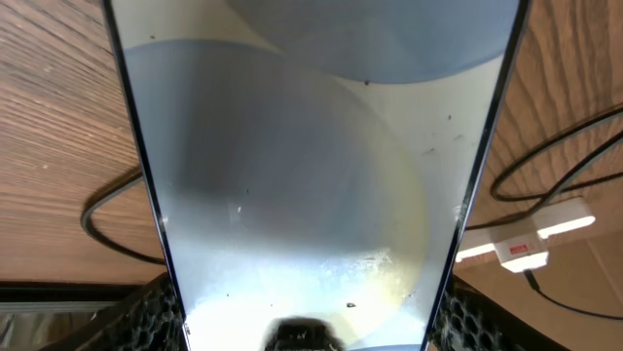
[request] Euclidean distance, fingertips → the phone at <314, 103>? Report lengths in inches.
[reply] about 2.2 inches
